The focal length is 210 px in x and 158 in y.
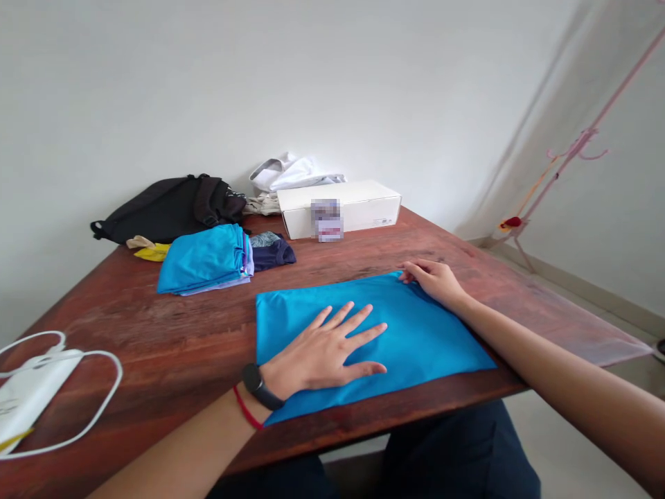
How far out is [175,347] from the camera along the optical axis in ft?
1.16

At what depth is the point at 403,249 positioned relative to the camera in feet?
1.85

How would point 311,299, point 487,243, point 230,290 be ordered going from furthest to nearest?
point 487,243, point 230,290, point 311,299

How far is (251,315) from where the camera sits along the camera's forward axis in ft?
1.32

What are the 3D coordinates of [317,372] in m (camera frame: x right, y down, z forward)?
(-0.019, 0.205, 0.275)

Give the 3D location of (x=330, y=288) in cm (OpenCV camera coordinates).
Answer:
(-0.5, 10.7, 44.2)

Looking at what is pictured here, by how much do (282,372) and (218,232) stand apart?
0.46 metres

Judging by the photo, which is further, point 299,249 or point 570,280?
point 570,280

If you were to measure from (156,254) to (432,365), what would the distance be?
2.318ft

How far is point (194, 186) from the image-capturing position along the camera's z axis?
0.78 metres

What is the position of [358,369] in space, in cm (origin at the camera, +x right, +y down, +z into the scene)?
(3.4, 20.9, 28.8)

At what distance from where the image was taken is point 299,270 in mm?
510

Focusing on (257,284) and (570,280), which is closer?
(257,284)

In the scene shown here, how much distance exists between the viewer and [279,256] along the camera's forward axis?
0.53 meters

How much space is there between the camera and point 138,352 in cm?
34.9

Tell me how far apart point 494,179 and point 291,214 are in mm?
1297

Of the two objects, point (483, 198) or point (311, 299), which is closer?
point (311, 299)

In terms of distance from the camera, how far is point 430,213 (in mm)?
1357

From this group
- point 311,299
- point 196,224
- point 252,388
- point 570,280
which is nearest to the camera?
point 252,388

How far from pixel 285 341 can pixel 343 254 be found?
29.7 cm

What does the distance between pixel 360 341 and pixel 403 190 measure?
114.8 centimetres

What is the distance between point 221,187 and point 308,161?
1.235 feet

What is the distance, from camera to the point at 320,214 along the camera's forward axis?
57.3 cm
